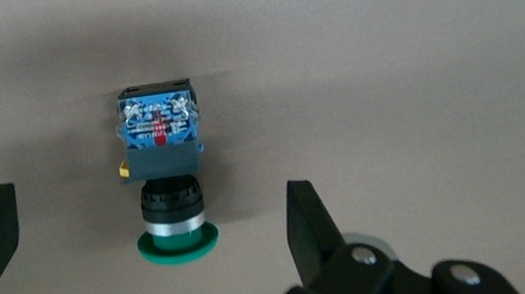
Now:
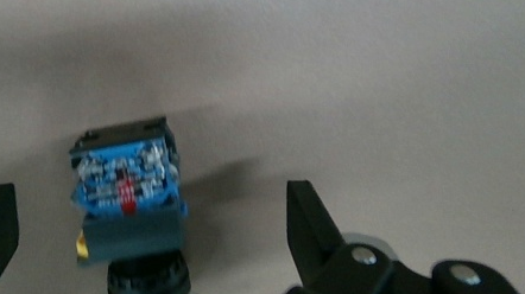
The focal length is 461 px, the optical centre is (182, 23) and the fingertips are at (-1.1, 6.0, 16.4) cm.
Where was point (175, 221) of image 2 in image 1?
[194, 153]
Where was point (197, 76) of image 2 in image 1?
[214, 48]
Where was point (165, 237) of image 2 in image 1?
[187, 165]
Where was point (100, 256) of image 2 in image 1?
[138, 177]
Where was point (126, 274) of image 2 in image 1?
[156, 191]
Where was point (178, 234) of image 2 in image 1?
[196, 163]
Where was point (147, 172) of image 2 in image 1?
[175, 115]
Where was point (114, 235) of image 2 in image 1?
[149, 161]
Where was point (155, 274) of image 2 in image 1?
[177, 192]
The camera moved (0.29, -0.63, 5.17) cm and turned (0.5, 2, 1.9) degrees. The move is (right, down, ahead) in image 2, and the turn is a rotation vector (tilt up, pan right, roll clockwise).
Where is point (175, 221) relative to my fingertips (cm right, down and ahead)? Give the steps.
Same point in image 1: (194, 153)
Lens distortion: small
Corrected for the turn = (194, 153) rotated by (-0.5, -2, -1.9) degrees = (182, 157)
Shift in y = 157 - 221 = -64 px
Pixels from centre = 157 - 23 = 134 px
Depth = (focal length * move down - pixels from centre * move ahead) / shift = (461 * (-0.63) - 134 * 5.17) / (-64) = (-290.43 - 692.78) / (-64) = -983.21 / (-64) = 15.4 cm
Right of the camera = (x - centre x) * depth / focal length = (175 - 182) * 15.4 / 461 = -0.2 cm
Down from the camera = (y - centre y) * depth / focal length = (221 - 23) * 15.4 / 461 = 6.6 cm
Offset = (right, down, depth) - fingertips = (-0.2, 6.6, 15.4) - (-1.1, 6.0, 16.4) = (0.9, 0.6, -1.0) cm
Is that point where the fingertips would close? yes
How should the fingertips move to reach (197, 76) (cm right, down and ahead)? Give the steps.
Same point in image 1: (214, 48)
Lens distortion: small
Corrected for the turn = (214, 48) rotated by (-0.5, -2, -1.9) degrees = (199, 51)
Shift in y = 51 - 76 = -25 px
Pixels from centre = 51 - 23 = 28 px
Depth = (focal length * move down - pixels from centre * move ahead) / shift = (461 * (-0.63) - 28 * 5.17) / (-25) = (-290.43 - 144.76) / (-25) = -435.19 / (-25) = 17.4 cm
Right of the camera = (x - centre x) * depth / focal length = (197 - 182) * 17.4 / 461 = 0.6 cm
Down from the camera = (y - centre y) * depth / focal length = (76 - 23) * 17.4 / 461 = 2.0 cm
Offset = (right, down, depth) - fingertips = (0.6, 2.0, 17.4) - (-1.1, 6.0, 16.4) = (1.7, -4.0, 1.0) cm
Is that point where the fingertips would close? no
